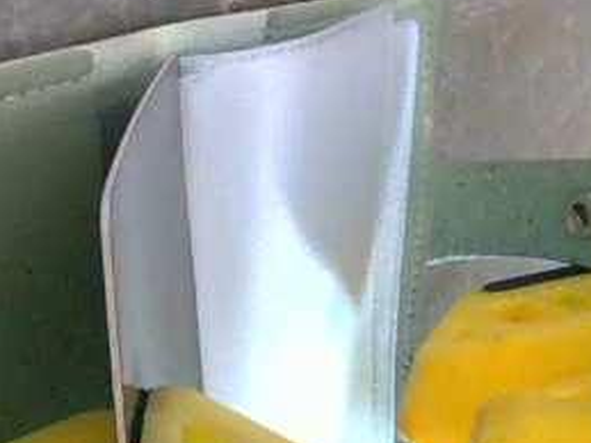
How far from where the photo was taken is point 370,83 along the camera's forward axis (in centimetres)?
16.1

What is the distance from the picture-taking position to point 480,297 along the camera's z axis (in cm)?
18.1

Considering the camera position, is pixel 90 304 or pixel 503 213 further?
pixel 503 213

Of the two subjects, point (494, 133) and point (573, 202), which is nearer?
point (573, 202)

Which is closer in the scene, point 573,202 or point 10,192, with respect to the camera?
point 10,192

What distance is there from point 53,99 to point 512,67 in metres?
0.174

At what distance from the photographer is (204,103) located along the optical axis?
124 mm

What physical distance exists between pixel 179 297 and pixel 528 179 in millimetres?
94

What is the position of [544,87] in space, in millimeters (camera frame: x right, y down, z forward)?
(72, -40, 279)

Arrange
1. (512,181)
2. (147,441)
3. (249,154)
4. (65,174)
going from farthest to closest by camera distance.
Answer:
(512,181)
(249,154)
(65,174)
(147,441)

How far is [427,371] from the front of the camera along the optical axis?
160 mm

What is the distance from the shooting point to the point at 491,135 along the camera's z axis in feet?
0.806

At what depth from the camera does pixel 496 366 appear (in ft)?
0.526

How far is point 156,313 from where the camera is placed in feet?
0.347

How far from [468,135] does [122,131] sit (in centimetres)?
13.5

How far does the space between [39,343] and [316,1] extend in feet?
0.250

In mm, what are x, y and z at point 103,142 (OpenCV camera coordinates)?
(-24, -10, 110)

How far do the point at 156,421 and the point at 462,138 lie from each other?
0.512 feet

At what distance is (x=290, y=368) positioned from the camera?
0.156 meters

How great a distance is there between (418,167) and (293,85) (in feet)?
0.163

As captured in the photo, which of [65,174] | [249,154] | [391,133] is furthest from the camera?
[391,133]

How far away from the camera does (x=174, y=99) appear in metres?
0.115

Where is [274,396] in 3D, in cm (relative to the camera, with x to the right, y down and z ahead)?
(-0.4, 2.8, 15.2)
